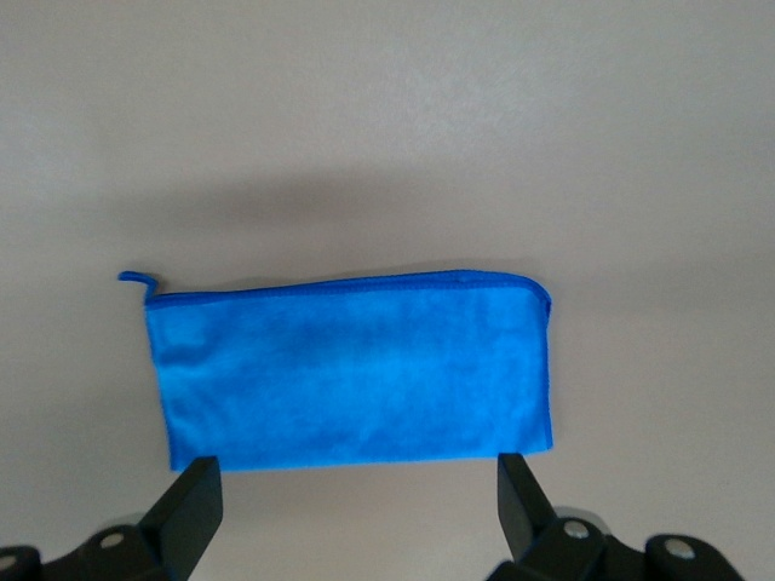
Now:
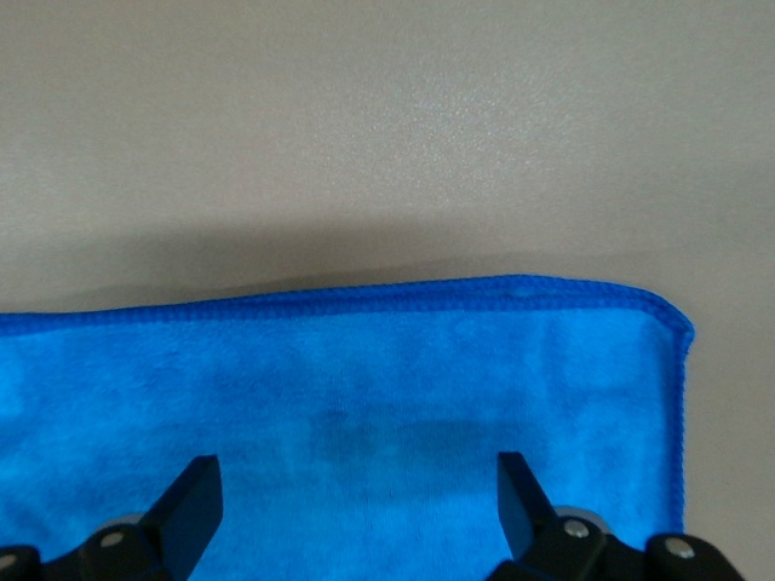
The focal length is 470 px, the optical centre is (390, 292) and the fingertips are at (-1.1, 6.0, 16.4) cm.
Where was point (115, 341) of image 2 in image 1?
[254, 306]
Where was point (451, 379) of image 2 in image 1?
[427, 324]
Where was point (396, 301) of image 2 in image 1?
[399, 284]
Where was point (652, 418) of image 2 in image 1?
[534, 343]
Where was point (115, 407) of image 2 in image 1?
[253, 340]
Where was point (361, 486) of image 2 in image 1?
[381, 380]
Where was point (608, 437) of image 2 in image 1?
[511, 354]
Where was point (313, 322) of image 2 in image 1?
[355, 295]
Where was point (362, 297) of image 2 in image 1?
[381, 282]
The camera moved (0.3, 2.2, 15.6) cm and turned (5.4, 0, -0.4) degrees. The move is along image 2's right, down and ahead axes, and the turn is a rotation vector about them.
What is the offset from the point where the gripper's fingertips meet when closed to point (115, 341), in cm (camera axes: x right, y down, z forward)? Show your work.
Match in image 1: (254, 306)
Lens distortion: small
Without the rotation = (254, 306) rotated by (-5.4, 0, 0.4) degrees = (253, 350)
Shift in x = 253 - 115 = 138 px
Pixels from centre = 253 - 390 = -137 px
Depth = (focal length × move right - pixels from centre × move ahead) / shift = (470 × 0.3 - (-137) × 15.6) / 138 = (141 - (-2137.2)) / 138 = 2278.2 / 138 = 16.5 cm
Right of the camera = (x - centre x) × depth / focal length = (115 - 390) × 16.5 / 470 = -9.7 cm
Down from the camera = (y - centre y) × depth / focal length = (341 - 292) × 16.5 / 470 = 1.7 cm
From the fingertips = (right, down, depth) - fingertips = (-9.7, 1.7, 16.5) - (-1.1, 6.0, 16.4) = (-8.6, -4.3, 0.1) cm
Is that point where the fingertips would close? no
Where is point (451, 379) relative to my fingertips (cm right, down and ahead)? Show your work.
Match in image 1: (427, 324)
Lens distortion: small
Without the rotation = (427, 324) rotated by (-5.4, 0, 0.4) degrees = (427, 369)
Shift in x = 427 - 451 = -24 px
Pixels from centre = 427 - 390 = 37 px
Depth = (focal length × move right - pixels from centre × move ahead) / shift = (470 × 0.3 - 37 × 15.6) / (-24) = (141 - 577.2) / (-24) = -436.2 / (-24) = 18.2 cm
Right of the camera = (x - centre x) × depth / focal length = (451 - 390) × 18.2 / 470 = 2.4 cm
Down from the camera = (y - centre y) × depth / focal length = (379 - 292) × 18.2 / 470 = 3.4 cm
From the fingertips = (right, down, depth) - fingertips = (2.4, 3.4, 18.2) - (-1.1, 6.0, 16.4) = (3.5, -2.6, 1.8) cm
Is that point where the fingertips would close? no
